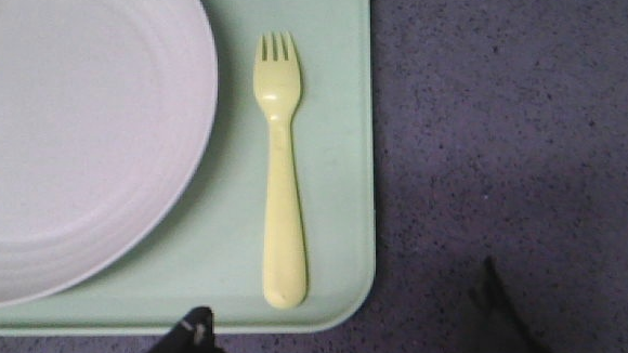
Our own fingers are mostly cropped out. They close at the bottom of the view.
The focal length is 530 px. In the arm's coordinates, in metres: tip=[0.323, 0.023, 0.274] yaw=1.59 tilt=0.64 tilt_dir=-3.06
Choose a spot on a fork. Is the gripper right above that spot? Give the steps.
Fork: pixel (275, 68)
Spot straight below the gripper: (357, 346)
Error right in the picture ≈ -0.040 m
Error up in the picture ≈ 0.150 m
Picture right, in the arm's axes = (cos(yaw), sin(yaw)) = (cos(1.59), sin(1.59)) = (-0.019, 1.000)
Picture up, in the arm's axes = (-sin(yaw), cos(yaw)) = (-1.000, -0.019)
Move = error right * picture right + error up * picture up = -0.040 * (-0.019, 1.000) + 0.150 * (-1.000, -0.019) = (-0.149, -0.043) m
Goal = tip + move = (0.323, 0.023) + (-0.149, -0.043) = (0.174, -0.020) m
Distance to move = sqrt((-0.149)^2 + (-0.043)^2) = 0.155 m
Lined up (within 0.02 m)? 0.155 >= 0.02, so no
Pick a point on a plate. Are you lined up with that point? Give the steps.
Plate: pixel (102, 60)
Spot straight below the gripper: (357, 346)
Error right in the picture ≈ -0.140 m
Error up in the picture ≈ 0.161 m
Picture right, in the arm's axes = (cos(yaw), sin(yaw)) = (cos(1.59), sin(1.59)) = (-0.019, 1.000)
Picture up, in the arm's axes = (-sin(yaw), cos(yaw)) = (-1.000, -0.019)
Move = error right * picture right + error up * picture up = -0.140 * (-0.019, 1.000) + 0.161 * (-1.000, -0.019) = (-0.158, -0.143) m
Goal = tip + move = (0.323, 0.023) + (-0.158, -0.143) = (0.165, -0.120) m
Distance to move = sqrt((-0.158)^2 + (-0.143)^2) = 0.213 m
Lined up (within 0.02 m)? 0.213 >= 0.02, so no
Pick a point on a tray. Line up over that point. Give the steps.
Tray: pixel (200, 258)
Spot straight below the gripper: (357, 346)
Error right in the picture ≈ -0.081 m
Error up in the picture ≈ 0.047 m
Picture right, in the arm's axes = (cos(yaw), sin(yaw)) = (cos(1.59), sin(1.59)) = (-0.019, 1.000)
Picture up, in the arm's axes = (-sin(yaw), cos(yaw)) = (-1.000, -0.019)
Move = error right * picture right + error up * picture up = -0.081 * (-0.019, 1.000) + 0.047 * (-1.000, -0.019) = (-0.045, -0.082) m
Goal = tip + move = (0.323, 0.023) + (-0.045, -0.082) = (0.278, -0.059) m
Distance to move = sqrt((-0.045)^2 + (-0.082)^2) = 0.094 m
Lined up to begin with (within 0.02 m)? 0.094 >= 0.02, so no
